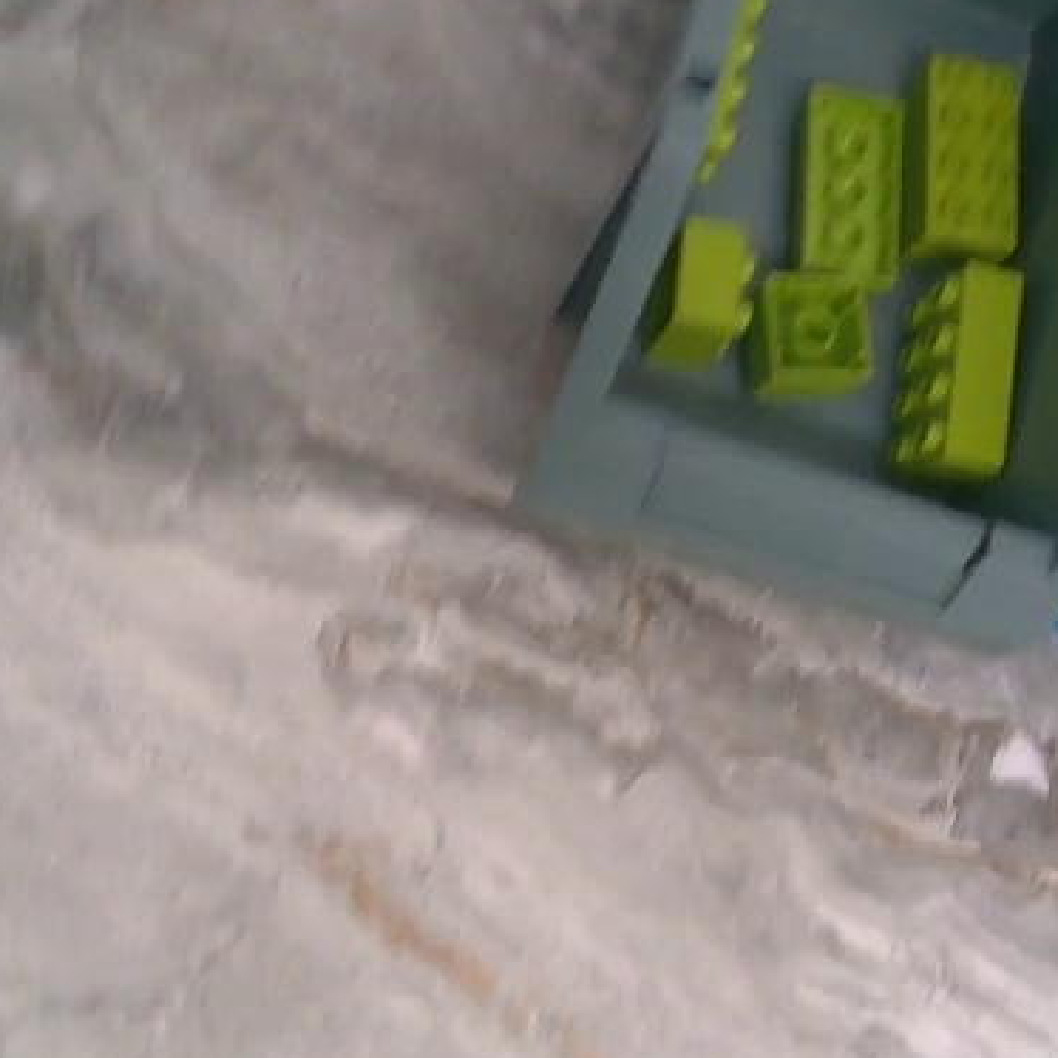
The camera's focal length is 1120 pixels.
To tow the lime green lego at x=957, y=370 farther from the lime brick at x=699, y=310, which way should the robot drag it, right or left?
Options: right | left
right
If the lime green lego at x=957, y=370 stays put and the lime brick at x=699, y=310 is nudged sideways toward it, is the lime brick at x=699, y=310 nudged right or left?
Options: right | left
right
